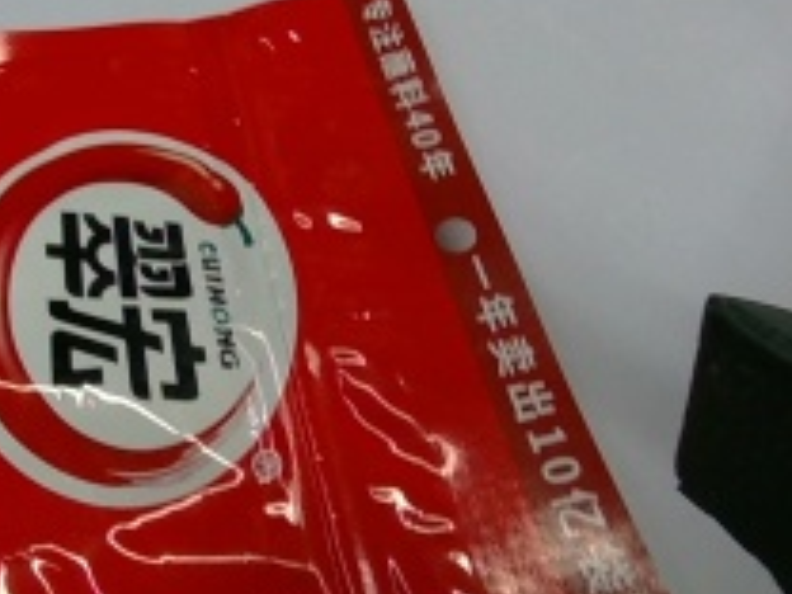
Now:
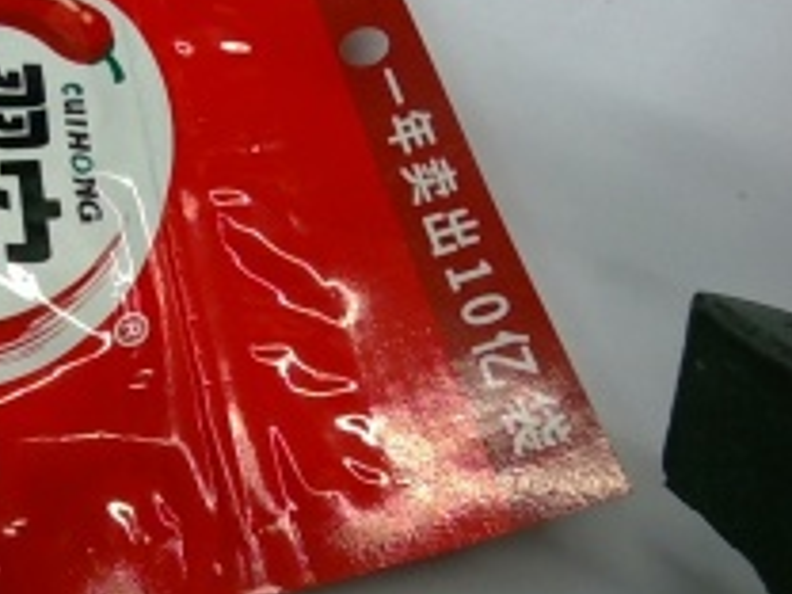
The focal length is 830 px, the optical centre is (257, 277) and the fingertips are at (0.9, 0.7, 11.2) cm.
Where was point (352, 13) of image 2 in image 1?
[444, 205]
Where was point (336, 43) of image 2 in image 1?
[432, 230]
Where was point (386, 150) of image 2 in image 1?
[476, 326]
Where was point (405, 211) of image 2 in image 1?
[492, 380]
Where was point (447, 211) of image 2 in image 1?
[527, 383]
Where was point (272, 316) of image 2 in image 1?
[386, 462]
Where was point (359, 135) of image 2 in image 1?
[453, 311]
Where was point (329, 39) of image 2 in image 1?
[426, 226]
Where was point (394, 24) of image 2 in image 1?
[480, 218]
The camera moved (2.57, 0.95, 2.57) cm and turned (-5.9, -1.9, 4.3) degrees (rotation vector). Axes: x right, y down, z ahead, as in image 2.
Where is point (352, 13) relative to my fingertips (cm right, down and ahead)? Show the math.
Same point in image 1: (444, 205)
Lens distortion: small
Without the rotation = (444, 205) rotated by (5.9, 1.9, -4.3) degrees = (467, 102)
Shift in x = 467 - 352 = 115 px
Pixels from centre = 467 - 257 = 210 px
Depth = (focal length * move right - pixels from centre * move ahead) / shift = (830 * 2.57 - 210 * 2.57) / 115 = (2133.1 - 539.7) / 115 = 1593.4 / 115 = 13.9 cm
Right of the camera = (x - centre x) * depth / focal length = (352 - 257) * 13.9 / 830 = 1.6 cm
Down from the camera = (y - centre y) * depth / focal length = (13 - 277) * 13.9 / 830 = -4.4 cm
From the fingertips = (right, down, depth) - fingertips = (1.6, -4.4, 13.9) - (0.9, 0.7, 11.2) = (0.7, -5.1, 2.7) cm
Between the fingers? no
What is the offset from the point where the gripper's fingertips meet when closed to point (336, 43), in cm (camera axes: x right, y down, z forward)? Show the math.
Same point in image 1: (432, 230)
Lens distortion: small
Without the rotation = (432, 230) rotated by (5.9, 1.9, -4.3) degrees = (456, 128)
Shift in x = 456 - 336 = 120 px
Pixels from centre = 456 - 257 = 199 px
Depth = (focal length * move right - pixels from centre * move ahead) / shift = (830 * 2.57 - 199 * 2.57) / 120 = (2133.1 - 511.43) / 120 = 1621.67 / 120 = 13.5 cm
Right of the camera = (x - centre x) * depth / focal length = (336 - 257) * 13.5 / 830 = 1.3 cm
Down from the camera = (y - centre y) * depth / focal length = (43 - 277) * 13.5 / 830 = -3.8 cm
From the fingertips = (right, down, depth) - fingertips = (1.3, -3.8, 13.5) - (0.9, 0.7, 11.2) = (0.4, -4.5, 2.3) cm
Between the fingers? no
